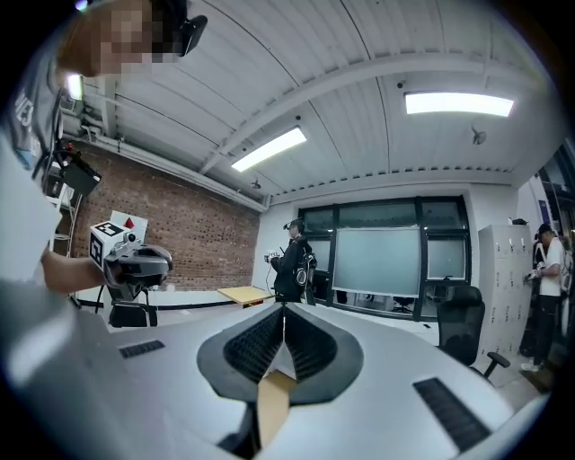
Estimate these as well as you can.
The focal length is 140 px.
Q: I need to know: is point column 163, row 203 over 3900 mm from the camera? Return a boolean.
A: False
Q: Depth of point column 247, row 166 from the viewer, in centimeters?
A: 189.0
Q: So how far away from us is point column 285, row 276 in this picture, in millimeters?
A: 1565
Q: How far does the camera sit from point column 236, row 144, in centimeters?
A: 163.9
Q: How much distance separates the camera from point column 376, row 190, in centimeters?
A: 219.0
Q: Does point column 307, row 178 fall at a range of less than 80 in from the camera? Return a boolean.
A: False
